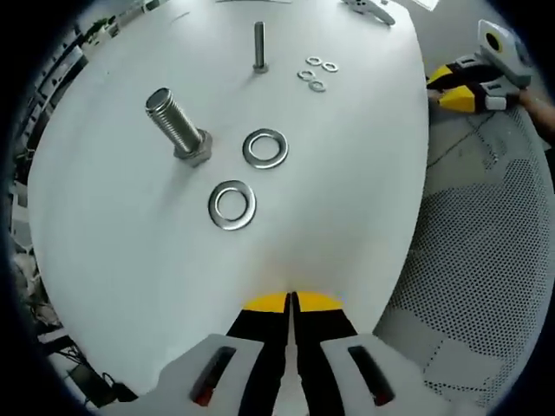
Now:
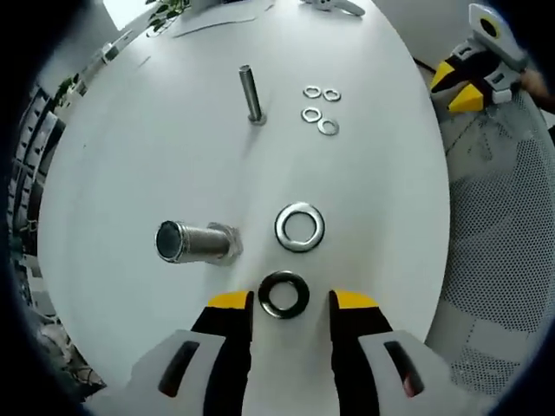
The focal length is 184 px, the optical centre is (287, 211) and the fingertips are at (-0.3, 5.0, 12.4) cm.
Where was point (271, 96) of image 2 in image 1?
[278, 57]
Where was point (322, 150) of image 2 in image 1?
[306, 100]
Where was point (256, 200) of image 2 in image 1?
[236, 121]
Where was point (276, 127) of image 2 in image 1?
[273, 77]
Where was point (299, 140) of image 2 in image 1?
[289, 89]
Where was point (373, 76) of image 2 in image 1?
[377, 66]
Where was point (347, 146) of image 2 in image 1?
[332, 104]
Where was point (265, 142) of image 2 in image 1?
[260, 85]
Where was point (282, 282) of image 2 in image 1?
[234, 190]
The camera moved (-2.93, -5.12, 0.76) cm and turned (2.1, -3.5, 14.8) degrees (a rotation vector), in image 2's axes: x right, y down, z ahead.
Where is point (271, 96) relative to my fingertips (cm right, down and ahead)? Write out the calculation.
Same point in image 1: (278, 57)
Lens distortion: too large to triangulate
Depth ≈ 15.9 cm
Right of the camera ≈ -1.6 cm
Down from the camera ≈ -11.6 cm
Offset = (right, down, depth) − fingertips = (-1.6, -11.6, 15.9) − (-0.3, 5.0, 12.4) = (-1.3, -16.6, 3.5) cm
Would closing now pinch that exact spot? no
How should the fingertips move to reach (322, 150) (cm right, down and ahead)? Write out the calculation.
Same point in image 1: (306, 100)
Lens distortion: too large to triangulate
Depth ≈ 14.5 cm
Right of the camera ≈ 2.9 cm
Down from the camera ≈ -5.1 cm
Offset = (right, down, depth) − fingertips = (2.9, -5.1, 14.5) − (-0.3, 5.0, 12.4) = (3.2, -10.1, 2.1) cm
Would closing now pinch that exact spot? no
